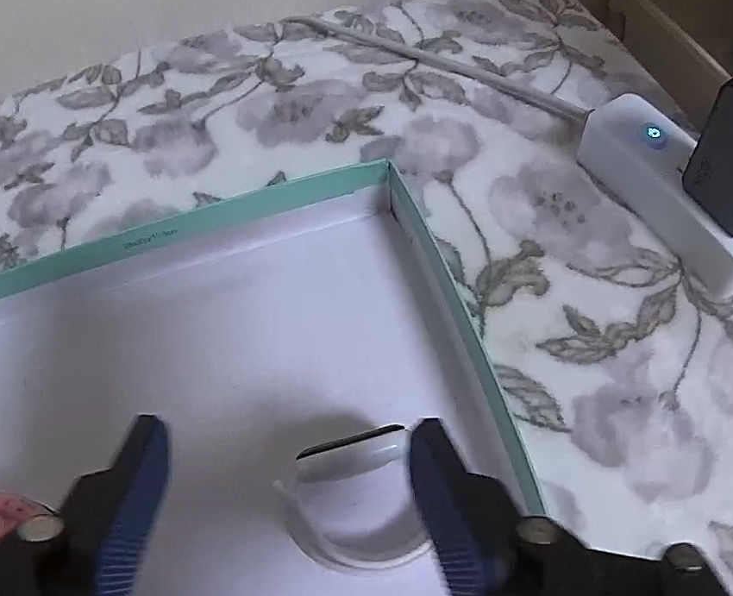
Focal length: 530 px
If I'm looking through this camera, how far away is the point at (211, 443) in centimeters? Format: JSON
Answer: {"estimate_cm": 19.8}
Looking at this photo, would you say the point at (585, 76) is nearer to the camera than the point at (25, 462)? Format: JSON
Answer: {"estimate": false}
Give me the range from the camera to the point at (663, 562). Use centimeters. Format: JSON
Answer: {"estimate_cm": 7.3}
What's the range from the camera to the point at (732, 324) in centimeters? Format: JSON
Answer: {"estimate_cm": 21.6}
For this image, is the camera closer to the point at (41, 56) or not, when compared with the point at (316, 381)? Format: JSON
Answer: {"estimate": false}
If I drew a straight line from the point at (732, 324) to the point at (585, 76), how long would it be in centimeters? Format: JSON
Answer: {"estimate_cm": 19.3}
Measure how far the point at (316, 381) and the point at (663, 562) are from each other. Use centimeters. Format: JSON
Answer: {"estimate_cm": 15.6}
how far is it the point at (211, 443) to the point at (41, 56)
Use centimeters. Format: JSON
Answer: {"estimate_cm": 36.3}
